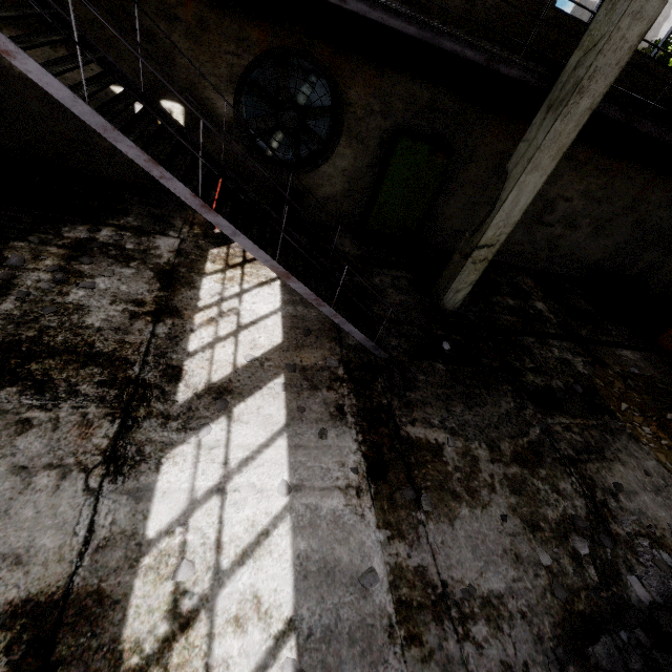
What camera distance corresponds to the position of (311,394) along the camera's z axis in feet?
15.2

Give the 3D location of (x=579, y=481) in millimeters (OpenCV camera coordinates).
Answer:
(3535, 2115, 4887)

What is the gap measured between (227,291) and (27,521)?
12.2 feet

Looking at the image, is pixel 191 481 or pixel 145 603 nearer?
pixel 145 603

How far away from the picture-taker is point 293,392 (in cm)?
456

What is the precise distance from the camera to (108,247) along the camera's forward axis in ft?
18.3

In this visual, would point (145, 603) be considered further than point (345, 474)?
No

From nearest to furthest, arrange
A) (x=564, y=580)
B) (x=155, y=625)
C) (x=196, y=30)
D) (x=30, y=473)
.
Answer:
(x=155, y=625) → (x=30, y=473) → (x=564, y=580) → (x=196, y=30)

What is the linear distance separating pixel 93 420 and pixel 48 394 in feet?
1.96

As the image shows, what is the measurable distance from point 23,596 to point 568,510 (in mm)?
5792

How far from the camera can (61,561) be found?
8.93 feet

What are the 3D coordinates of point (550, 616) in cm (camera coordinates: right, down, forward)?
(222, 291, 348)

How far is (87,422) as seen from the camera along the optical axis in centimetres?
353

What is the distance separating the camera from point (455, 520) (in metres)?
3.93

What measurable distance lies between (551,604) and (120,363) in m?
5.57

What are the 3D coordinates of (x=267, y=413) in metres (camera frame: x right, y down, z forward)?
(-0.86, 0.97, 4.22)

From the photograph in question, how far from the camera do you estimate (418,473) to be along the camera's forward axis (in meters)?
4.23

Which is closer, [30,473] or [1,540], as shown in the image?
[1,540]

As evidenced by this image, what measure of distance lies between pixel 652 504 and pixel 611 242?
8464mm

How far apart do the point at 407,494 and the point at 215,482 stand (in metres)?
2.17

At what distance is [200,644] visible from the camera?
2.61m

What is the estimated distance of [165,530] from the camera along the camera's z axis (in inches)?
120

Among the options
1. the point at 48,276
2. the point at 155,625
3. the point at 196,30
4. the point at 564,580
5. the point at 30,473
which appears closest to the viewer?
the point at 155,625
